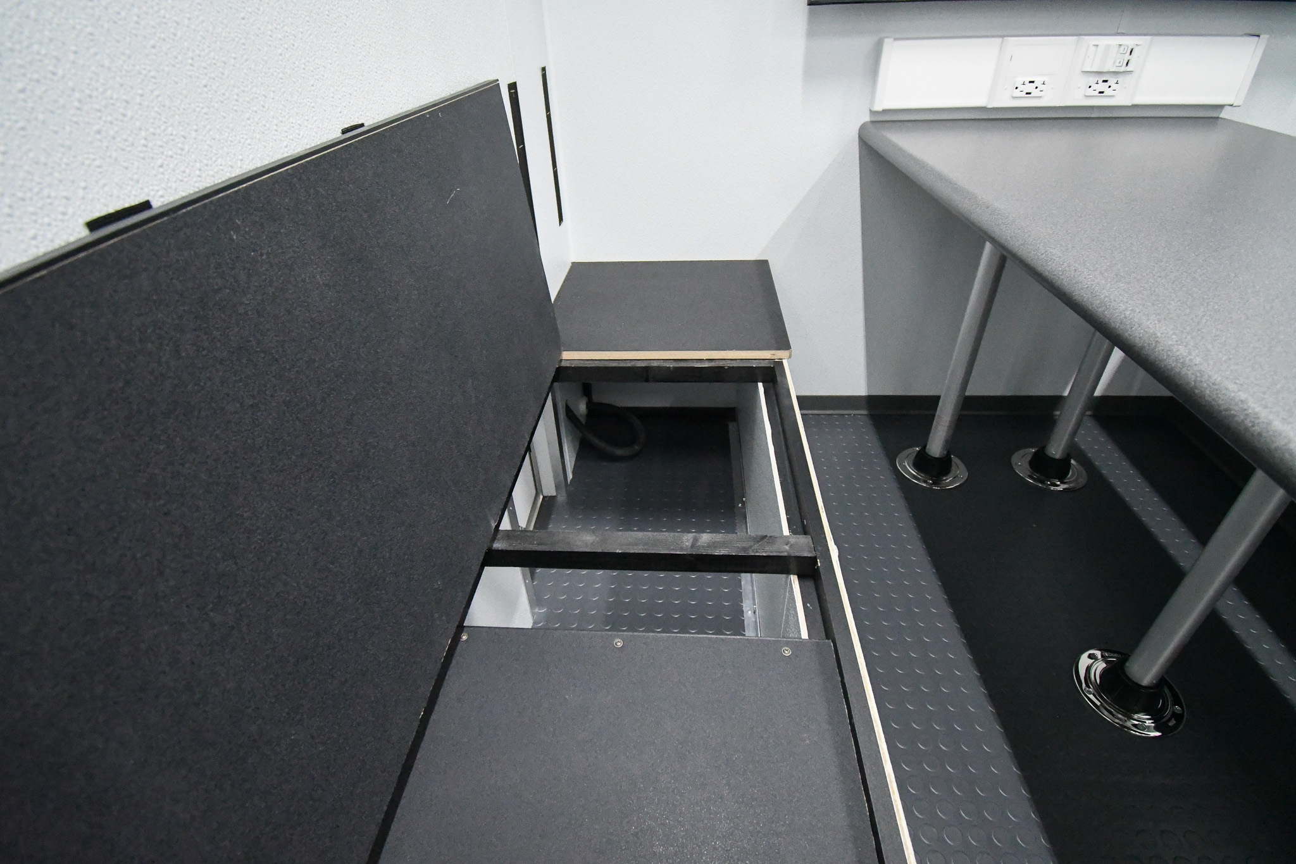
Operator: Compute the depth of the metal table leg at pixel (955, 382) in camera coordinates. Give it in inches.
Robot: about 70.6 inches
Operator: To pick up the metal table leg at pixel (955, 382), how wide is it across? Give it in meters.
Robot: about 0.055 meters
